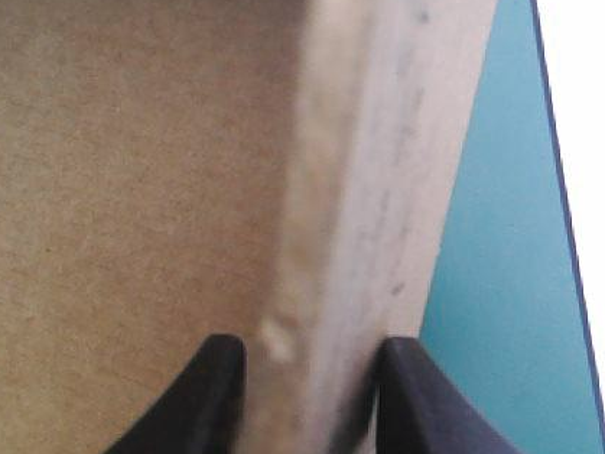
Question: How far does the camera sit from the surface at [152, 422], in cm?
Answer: 9.0

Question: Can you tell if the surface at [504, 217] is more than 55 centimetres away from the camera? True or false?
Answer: false

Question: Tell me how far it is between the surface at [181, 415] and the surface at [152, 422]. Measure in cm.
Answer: 0.4

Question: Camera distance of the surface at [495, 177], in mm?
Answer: 270

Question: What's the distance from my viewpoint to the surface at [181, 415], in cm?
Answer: 9.2

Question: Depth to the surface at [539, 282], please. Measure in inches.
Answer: 10.6

